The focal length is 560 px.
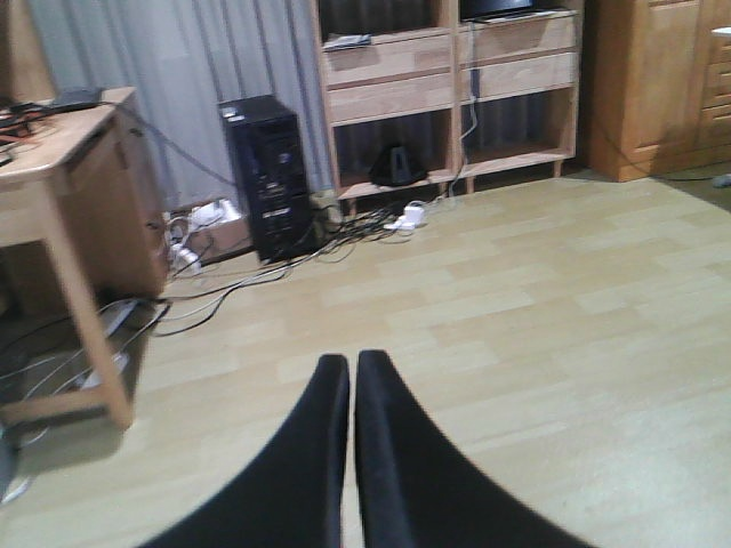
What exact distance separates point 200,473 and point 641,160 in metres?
2.327

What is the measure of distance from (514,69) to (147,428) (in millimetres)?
2049

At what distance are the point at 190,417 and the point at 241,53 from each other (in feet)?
5.823

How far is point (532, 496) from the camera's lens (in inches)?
46.60

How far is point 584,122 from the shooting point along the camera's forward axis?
2.816 meters

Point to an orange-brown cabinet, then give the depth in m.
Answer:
(651,93), 2.504 m

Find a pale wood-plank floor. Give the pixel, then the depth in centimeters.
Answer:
(548, 297), 185.6 centimeters

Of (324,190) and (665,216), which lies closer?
(665,216)

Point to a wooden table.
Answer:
(69,150)

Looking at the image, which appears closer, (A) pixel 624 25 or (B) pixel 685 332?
(B) pixel 685 332

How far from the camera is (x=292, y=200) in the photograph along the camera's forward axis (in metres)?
2.247

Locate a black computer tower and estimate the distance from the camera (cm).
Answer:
[268, 171], 217.1 cm

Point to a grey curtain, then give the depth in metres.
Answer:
[173,69], 2.622 metres

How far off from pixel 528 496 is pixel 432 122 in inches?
79.61

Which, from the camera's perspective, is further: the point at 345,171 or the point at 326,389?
the point at 345,171

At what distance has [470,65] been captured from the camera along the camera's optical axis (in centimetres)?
246.8

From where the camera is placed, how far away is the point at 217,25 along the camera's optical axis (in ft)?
8.511

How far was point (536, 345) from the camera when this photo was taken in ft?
5.378

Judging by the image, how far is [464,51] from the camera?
7.999ft

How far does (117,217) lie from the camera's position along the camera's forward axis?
6.771ft

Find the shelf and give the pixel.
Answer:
[394, 96]

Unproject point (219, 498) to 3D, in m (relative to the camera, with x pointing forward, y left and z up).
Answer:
(0.068, 0.016, -0.030)

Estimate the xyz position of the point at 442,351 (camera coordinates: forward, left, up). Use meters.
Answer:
(1.663, -0.266, -0.298)
